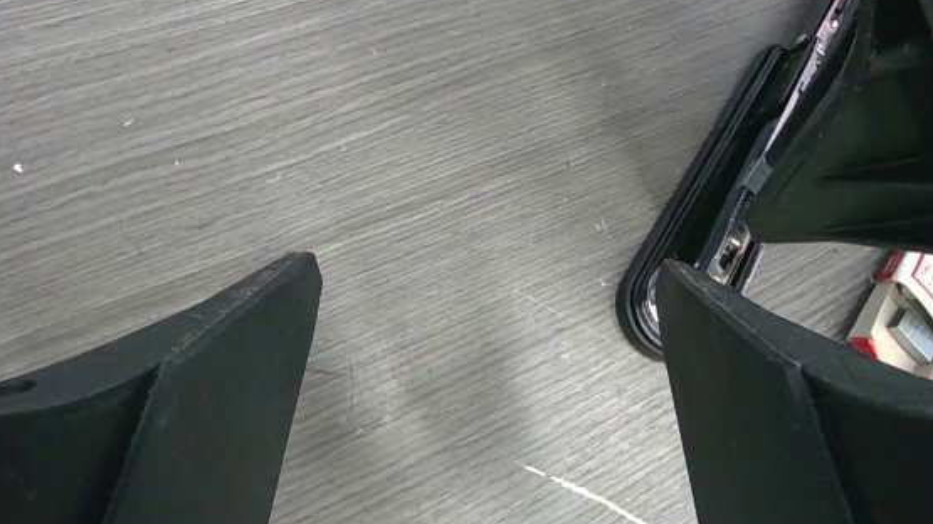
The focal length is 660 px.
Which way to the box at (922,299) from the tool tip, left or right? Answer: Right
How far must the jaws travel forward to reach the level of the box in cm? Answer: 5.8 centimeters
